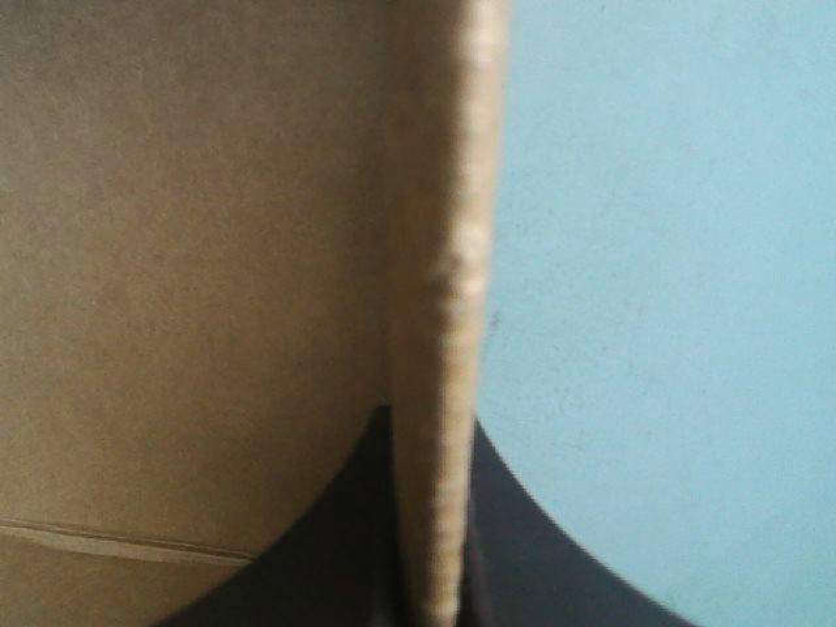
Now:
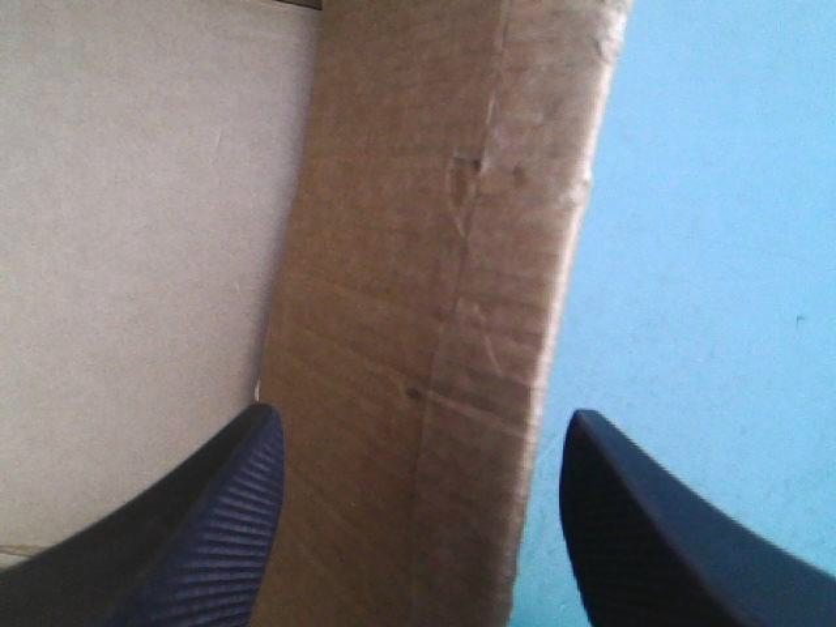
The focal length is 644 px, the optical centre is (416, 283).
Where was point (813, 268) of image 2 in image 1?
[507, 60]
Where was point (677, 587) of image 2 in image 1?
on the gripper
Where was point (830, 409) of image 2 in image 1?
[531, 133]
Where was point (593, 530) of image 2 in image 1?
on the gripper
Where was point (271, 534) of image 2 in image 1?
on the gripper
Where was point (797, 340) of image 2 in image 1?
[505, 98]
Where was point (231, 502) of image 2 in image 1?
on the gripper
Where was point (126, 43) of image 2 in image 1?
out of view
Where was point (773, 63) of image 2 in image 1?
out of view
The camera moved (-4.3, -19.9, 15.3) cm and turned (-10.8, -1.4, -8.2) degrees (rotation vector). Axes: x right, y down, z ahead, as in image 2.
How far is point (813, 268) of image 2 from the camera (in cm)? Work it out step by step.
Same point in image 1: (507, 60)
Lens distortion: small
With the camera's turn undone = (507, 60) rotated by (10.8, 1.4, 8.2) degrees = (575, -70)
Disparity in y = -70 − 268 = -338 px
Pixels from centre = -70 − 283 = -353 px
Depth = (focal length × move down − pixels from centre × move ahead) ÷ disparity = (644 × (-19.9) − (-353) × 15.3) ÷ (-338) = (-12815.6 − (-5400.9)) ÷ (-338) = -7414.7 ÷ (-338) = 21.9 cm
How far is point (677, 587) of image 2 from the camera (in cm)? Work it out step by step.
Same point in image 1: it moves with the camera, so can't triangulate
Depth ≈ 7.4 cm
